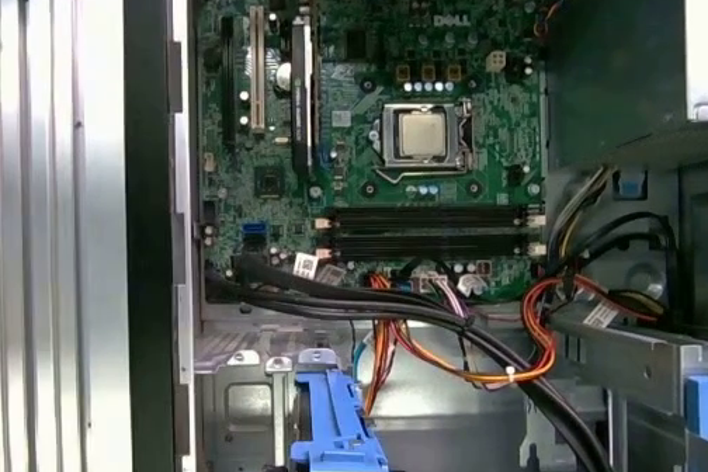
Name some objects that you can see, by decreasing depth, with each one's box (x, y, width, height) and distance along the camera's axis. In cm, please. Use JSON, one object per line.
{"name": "black cable bundle", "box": [542, 212, 141, 114], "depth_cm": 40.9}
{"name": "silver CPU processor", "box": [379, 101, 93, 72], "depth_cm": 39.3}
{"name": "orange wire", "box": [365, 274, 291, 140], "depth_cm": 34.2}

